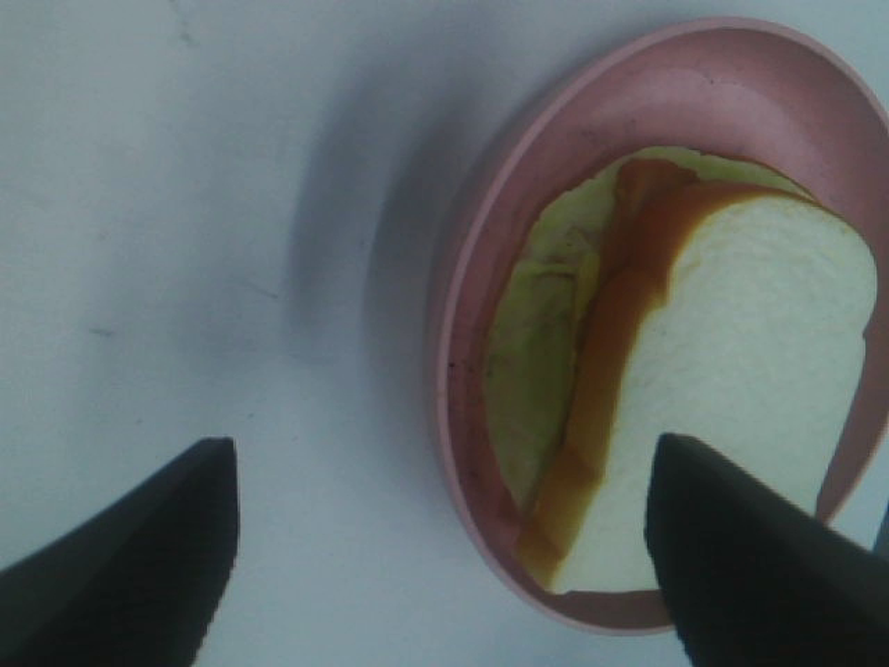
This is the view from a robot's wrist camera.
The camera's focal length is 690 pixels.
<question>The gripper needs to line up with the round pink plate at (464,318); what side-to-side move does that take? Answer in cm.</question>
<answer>right: 0.9</answer>
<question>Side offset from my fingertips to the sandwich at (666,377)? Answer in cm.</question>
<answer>right: 6.8</answer>
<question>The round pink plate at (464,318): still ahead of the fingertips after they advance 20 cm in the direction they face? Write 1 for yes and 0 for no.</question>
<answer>0</answer>
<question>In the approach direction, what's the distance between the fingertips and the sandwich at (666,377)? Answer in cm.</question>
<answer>8.3</answer>
